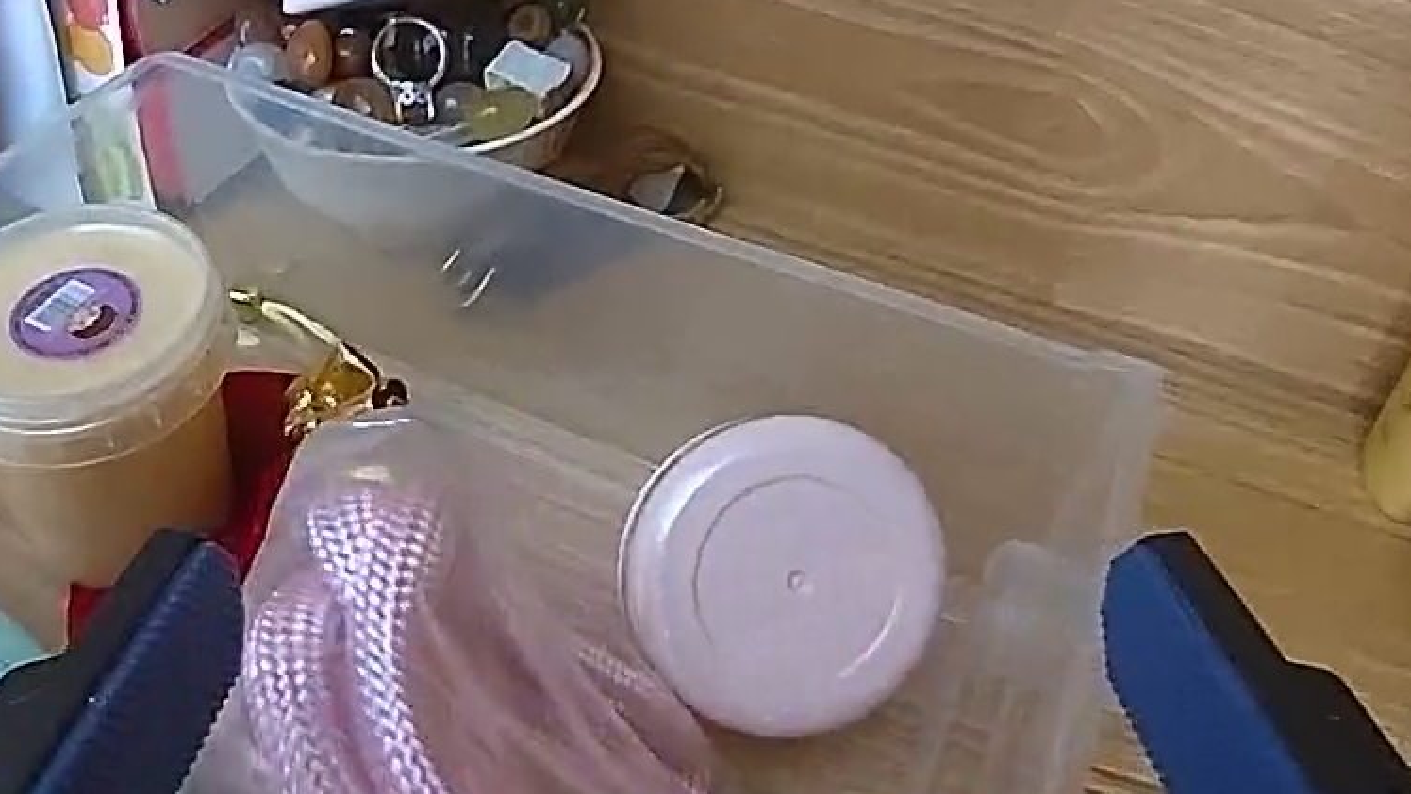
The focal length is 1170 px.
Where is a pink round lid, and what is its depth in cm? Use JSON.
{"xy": [783, 555], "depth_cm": 20.5}
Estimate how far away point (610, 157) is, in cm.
38.1
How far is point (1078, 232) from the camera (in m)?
0.340
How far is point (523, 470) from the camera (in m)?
0.282
